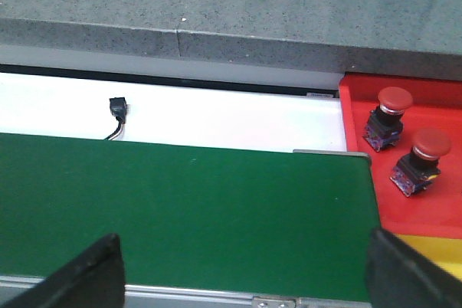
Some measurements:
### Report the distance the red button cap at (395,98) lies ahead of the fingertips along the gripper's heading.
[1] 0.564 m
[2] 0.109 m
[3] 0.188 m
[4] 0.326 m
[4]

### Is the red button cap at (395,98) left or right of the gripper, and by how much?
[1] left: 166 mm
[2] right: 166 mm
[2]

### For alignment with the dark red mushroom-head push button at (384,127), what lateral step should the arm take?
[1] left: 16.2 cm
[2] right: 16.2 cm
[2]

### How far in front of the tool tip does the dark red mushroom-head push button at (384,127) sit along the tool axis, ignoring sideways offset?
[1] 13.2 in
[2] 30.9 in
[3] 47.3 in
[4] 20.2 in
[1]

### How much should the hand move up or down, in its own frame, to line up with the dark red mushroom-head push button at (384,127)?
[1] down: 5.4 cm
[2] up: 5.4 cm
[1]

